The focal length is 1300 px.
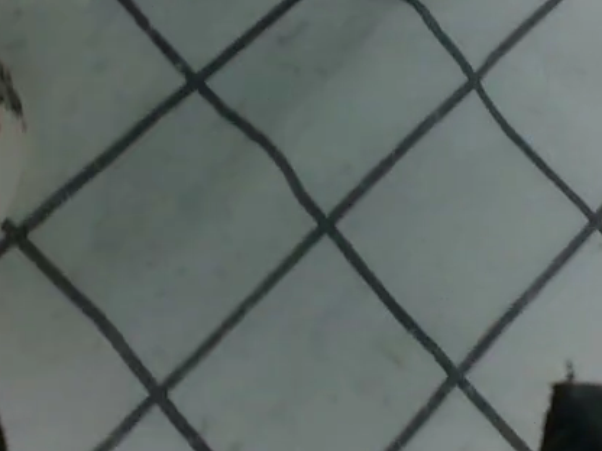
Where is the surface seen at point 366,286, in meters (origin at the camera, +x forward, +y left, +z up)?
(0.276, -0.014, -0.013)

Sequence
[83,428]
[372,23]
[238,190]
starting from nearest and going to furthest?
[83,428] → [238,190] → [372,23]

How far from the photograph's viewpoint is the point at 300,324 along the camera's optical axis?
0.27 metres

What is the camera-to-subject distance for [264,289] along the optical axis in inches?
10.51

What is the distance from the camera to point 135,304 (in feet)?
0.84

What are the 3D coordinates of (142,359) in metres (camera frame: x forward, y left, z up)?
(0.254, 0.031, -0.026)

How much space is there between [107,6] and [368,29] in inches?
2.36

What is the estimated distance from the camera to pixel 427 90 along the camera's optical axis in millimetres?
294

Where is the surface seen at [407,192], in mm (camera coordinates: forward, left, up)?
(285, -23, 7)

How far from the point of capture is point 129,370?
9.92 inches

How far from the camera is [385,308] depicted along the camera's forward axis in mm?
276

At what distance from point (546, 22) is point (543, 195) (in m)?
0.04

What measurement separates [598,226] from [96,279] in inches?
4.65

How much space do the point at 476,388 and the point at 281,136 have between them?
67mm

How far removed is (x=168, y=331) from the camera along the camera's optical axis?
0.843 ft

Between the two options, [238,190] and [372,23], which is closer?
[238,190]

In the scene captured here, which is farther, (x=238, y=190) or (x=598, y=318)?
(x=598, y=318)

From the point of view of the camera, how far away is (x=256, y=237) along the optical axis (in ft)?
0.88

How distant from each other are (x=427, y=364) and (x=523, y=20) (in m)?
0.09

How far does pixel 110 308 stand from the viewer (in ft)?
0.83

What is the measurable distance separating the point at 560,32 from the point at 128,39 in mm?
107

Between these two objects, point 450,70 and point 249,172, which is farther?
point 450,70

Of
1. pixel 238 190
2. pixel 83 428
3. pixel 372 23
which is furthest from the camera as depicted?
pixel 372 23
